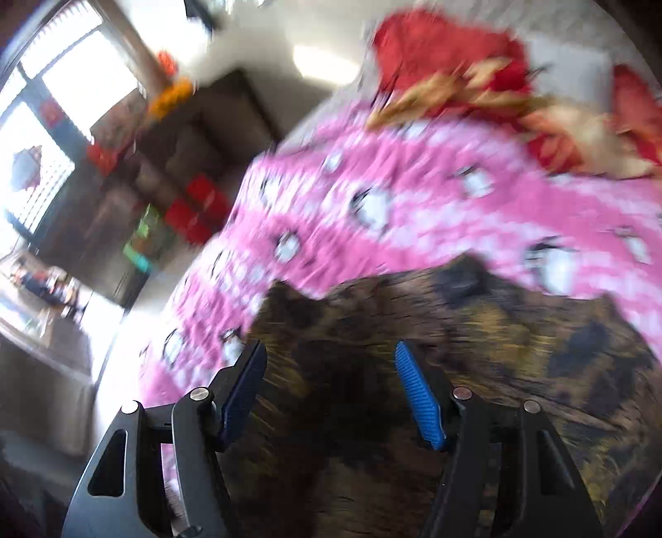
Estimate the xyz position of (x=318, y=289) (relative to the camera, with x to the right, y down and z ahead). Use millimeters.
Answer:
(-13, 12, 269)

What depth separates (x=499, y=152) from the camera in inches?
8.49

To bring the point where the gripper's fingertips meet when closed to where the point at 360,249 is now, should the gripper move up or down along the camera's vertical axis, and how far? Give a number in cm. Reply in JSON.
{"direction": "up", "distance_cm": 6.6}

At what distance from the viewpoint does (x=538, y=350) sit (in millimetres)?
143

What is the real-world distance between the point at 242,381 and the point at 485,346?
0.573 feet

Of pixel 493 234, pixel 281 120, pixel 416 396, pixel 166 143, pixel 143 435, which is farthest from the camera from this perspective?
pixel 281 120

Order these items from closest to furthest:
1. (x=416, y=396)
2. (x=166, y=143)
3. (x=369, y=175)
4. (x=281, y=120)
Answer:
(x=416, y=396)
(x=369, y=175)
(x=166, y=143)
(x=281, y=120)

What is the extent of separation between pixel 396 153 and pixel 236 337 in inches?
11.41

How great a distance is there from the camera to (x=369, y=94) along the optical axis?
60.0 centimetres

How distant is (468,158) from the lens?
8.95 inches

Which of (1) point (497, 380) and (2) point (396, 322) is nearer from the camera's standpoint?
(1) point (497, 380)

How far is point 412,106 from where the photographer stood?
267 mm

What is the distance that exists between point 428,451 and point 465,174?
0.254m

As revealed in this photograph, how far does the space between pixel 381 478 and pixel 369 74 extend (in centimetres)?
101.3

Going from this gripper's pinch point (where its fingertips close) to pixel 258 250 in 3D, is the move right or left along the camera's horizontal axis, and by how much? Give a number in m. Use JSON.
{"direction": "left", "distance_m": 0.095}

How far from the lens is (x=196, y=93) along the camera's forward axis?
3.398ft

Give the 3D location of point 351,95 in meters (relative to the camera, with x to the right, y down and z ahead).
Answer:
(0.061, -0.570, 0.646)

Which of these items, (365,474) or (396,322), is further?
(396,322)

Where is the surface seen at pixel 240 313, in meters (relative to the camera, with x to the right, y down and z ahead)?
(-0.109, 0.043, 0.289)

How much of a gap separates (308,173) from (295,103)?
1392 mm

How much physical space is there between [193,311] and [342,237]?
8.80 inches

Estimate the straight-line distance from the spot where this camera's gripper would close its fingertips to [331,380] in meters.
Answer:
0.084

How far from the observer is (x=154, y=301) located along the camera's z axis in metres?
1.365

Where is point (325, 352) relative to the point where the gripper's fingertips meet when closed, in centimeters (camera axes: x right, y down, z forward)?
(-0.7, 2.6, 7.9)

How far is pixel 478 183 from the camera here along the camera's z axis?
0.692ft

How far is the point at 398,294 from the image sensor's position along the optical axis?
0.717ft

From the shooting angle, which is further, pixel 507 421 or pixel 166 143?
pixel 166 143
